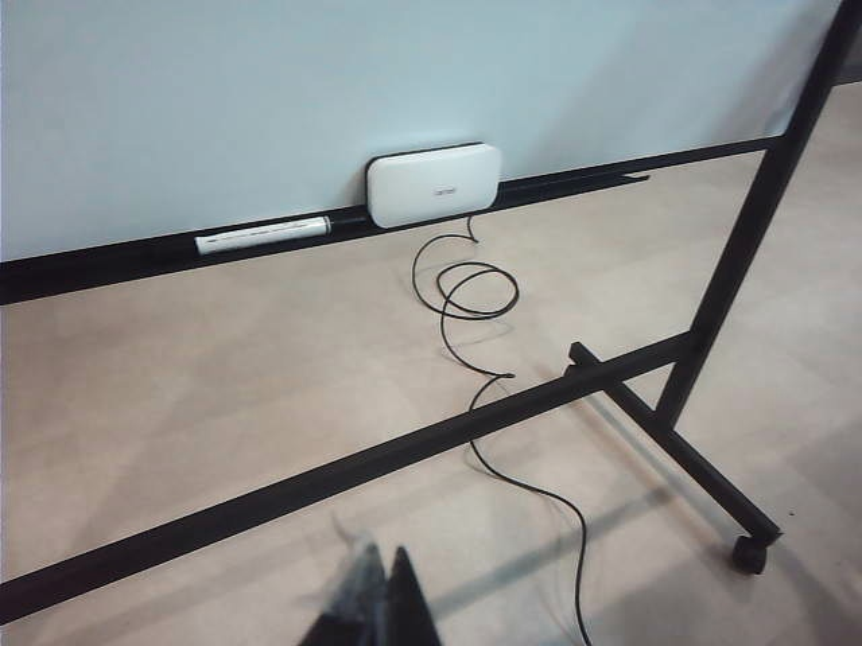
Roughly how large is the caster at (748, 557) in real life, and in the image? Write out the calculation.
True span ≈ 6.0 cm
Endpoints: (744, 572), (754, 540)
Apparent span = √((754 - 744)² + (572 - 540)²) = 34 px
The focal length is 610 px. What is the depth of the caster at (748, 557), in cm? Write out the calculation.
Distance = focal length × true span / apparent span = 610 × 6.0 / 34 = 107.6 cm
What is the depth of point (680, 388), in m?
1.11
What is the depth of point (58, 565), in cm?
62.9
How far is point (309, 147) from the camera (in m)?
0.49
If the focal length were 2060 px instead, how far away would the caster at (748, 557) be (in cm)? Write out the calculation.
Distance = focal length × true span / apparent span = 2060 × 6.0 / 34 = 363.5 cm
